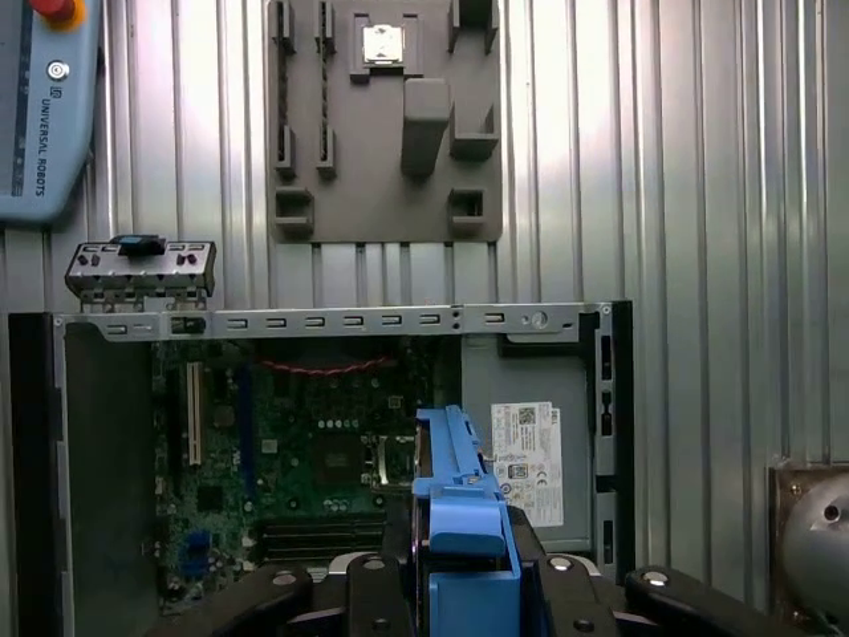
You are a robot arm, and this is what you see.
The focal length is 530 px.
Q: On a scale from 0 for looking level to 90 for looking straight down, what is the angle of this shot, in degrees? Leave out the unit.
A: 87
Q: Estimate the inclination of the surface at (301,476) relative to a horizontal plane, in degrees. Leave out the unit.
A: 1
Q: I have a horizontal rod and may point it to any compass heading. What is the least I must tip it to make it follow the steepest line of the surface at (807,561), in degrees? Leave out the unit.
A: 77
